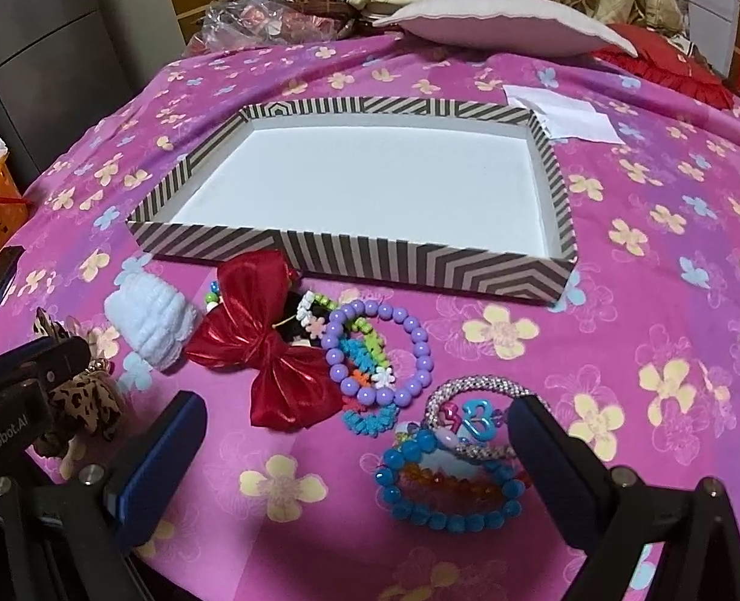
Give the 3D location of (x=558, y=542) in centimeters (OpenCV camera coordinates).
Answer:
(9.5, 12.0, 13.7)

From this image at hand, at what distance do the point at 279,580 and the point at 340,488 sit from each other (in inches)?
2.35

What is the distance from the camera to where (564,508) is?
2.83 inches

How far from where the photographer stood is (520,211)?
271 millimetres

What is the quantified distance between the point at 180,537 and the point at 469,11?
2.246ft

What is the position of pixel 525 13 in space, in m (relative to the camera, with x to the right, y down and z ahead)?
(0.244, -0.433, 0.401)

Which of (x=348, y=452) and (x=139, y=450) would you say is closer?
(x=139, y=450)

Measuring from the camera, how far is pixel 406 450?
16.7 cm

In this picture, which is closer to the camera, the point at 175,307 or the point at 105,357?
the point at 175,307

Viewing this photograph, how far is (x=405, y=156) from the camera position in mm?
332

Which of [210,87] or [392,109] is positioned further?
[210,87]

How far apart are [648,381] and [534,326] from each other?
0.286 feet

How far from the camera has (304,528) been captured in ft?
0.518

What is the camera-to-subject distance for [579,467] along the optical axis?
7.1 cm

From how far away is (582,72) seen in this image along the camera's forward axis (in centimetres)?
42.5

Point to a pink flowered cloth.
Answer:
(673, 252)

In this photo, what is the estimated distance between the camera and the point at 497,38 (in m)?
0.466

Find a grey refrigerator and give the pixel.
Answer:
[26, 21]

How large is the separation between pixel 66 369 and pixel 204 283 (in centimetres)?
14.1
